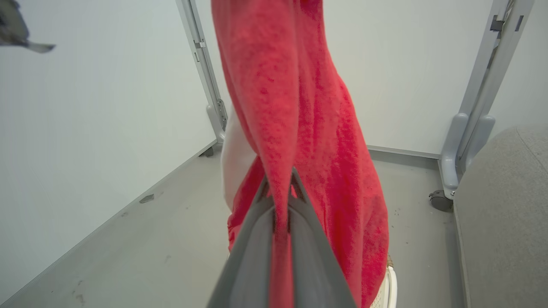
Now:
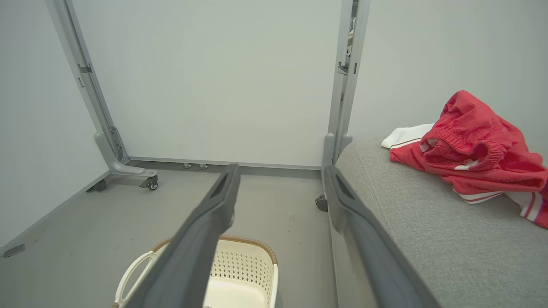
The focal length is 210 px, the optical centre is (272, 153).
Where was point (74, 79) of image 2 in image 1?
[191, 54]
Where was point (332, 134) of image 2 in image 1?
[464, 114]
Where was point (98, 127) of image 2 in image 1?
[209, 100]
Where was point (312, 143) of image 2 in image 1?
[434, 124]
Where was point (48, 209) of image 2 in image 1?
[171, 168]
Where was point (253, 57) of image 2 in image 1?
[370, 18]
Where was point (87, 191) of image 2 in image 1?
[199, 156]
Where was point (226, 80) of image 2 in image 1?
[332, 47]
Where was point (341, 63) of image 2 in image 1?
[496, 17]
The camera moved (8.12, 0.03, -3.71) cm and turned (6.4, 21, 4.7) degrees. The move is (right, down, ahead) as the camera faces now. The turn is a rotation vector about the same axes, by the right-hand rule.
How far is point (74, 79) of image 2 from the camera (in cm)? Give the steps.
Match in image 1: (191, 54)
Lens distortion: too large to triangulate
Depth by eye ≈ 72.3 cm
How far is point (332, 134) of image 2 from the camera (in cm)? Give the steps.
Match in image 1: (464, 114)
Lens distortion: too large to triangulate
Depth by eye ≈ 83.1 cm
